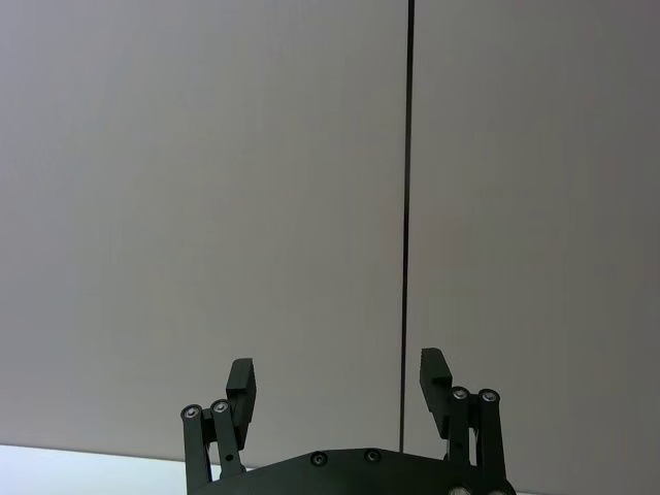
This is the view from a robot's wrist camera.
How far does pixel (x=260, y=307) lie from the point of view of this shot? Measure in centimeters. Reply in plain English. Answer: Looking through the camera, pixel (x=260, y=307) is about 38.7cm away.
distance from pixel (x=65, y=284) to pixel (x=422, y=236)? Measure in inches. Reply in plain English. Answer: As the crow flies, pixel (x=65, y=284) to pixel (x=422, y=236) is 14.3in.
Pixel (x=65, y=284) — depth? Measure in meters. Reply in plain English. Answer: From the viewpoint of this photo, pixel (x=65, y=284) is 0.418m away.
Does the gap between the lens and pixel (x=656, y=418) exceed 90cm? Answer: no
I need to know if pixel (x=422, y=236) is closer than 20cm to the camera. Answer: no
